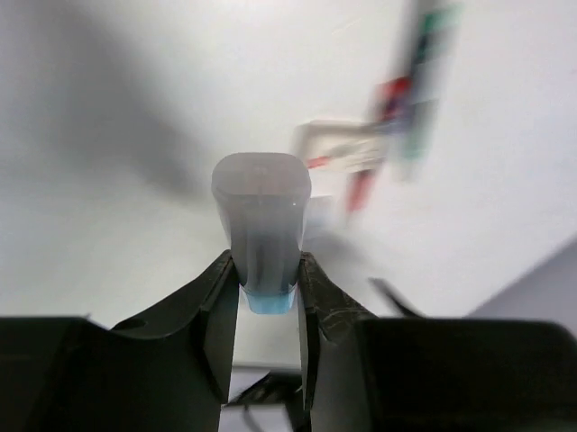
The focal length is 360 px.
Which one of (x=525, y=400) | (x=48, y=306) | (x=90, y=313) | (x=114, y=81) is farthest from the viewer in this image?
(x=90, y=313)

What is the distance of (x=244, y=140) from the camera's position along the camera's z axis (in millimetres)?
234

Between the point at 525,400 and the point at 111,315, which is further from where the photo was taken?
the point at 111,315

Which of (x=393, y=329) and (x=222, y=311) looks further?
(x=222, y=311)

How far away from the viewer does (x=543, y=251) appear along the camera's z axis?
0.580 meters

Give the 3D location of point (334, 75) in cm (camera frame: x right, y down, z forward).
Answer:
(3.4, -9.2, 22.4)

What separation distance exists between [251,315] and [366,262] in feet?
0.463

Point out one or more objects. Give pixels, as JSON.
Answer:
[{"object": "light-blue tube", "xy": [261, 220]}]

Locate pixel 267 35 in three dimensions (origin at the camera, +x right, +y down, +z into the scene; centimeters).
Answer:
(-0.8, -10.1, 19.4)

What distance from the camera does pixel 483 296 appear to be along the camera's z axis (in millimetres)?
627

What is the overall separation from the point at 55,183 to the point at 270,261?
0.518 feet

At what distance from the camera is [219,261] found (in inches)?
5.07

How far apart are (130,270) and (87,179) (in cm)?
9.1

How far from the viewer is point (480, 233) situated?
1.478 feet

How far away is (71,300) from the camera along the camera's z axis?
277mm

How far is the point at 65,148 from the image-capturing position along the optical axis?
7.73 inches

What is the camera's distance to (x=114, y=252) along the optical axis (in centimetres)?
26.0

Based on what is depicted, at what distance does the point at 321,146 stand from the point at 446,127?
0.380 ft
